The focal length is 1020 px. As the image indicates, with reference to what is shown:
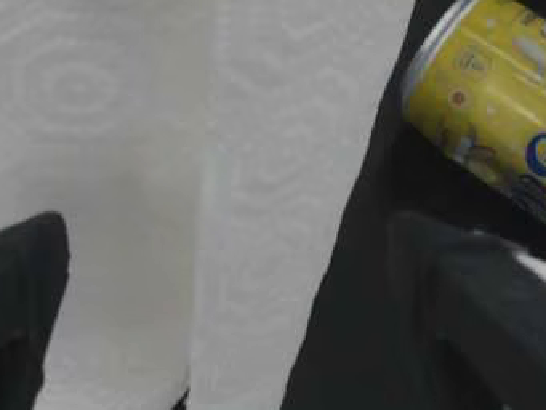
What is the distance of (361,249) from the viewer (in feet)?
1.344

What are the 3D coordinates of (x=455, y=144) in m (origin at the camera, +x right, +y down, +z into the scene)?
(0.076, -0.025, 0.431)

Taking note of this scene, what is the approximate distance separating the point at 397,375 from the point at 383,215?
77 millimetres

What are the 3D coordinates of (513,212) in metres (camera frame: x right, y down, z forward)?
(0.103, 0.003, 0.442)

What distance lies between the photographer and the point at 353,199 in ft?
1.402

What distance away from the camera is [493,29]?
42.3cm

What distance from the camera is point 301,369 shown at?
1.205ft

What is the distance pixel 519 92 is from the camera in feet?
1.357

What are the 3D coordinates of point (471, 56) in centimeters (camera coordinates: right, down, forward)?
(8.0, -6.0, 42.0)

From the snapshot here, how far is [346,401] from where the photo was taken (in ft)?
1.189

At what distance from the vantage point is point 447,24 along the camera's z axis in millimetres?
427

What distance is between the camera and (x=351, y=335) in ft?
1.251

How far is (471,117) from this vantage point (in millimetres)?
420
